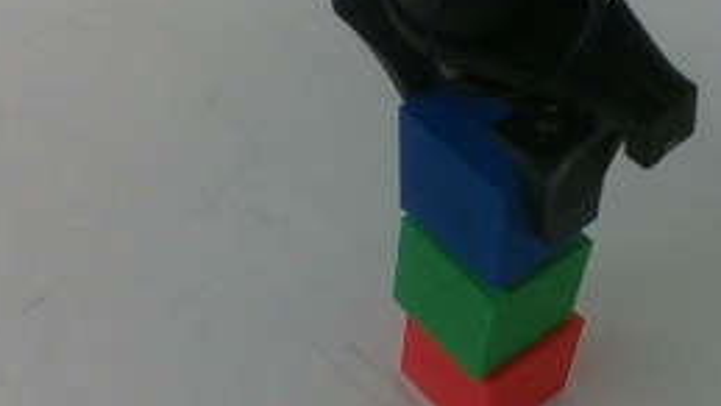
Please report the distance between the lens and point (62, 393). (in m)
about 0.511 metres
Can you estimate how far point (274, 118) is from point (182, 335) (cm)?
about 13.1 centimetres
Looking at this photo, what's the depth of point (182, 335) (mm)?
about 532 millimetres
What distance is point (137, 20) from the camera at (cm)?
about 65.1 centimetres
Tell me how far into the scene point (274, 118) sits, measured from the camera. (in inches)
about 24.3 inches
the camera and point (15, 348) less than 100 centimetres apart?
yes
